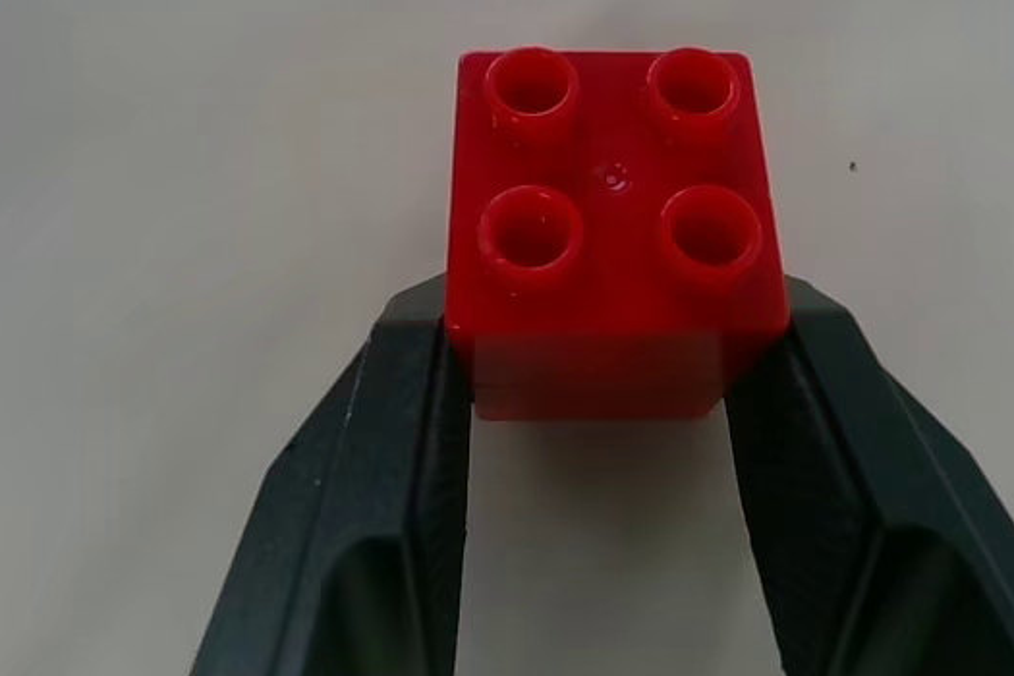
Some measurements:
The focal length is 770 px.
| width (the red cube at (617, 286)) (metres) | 0.032 |
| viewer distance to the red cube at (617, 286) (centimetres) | 7.2 |
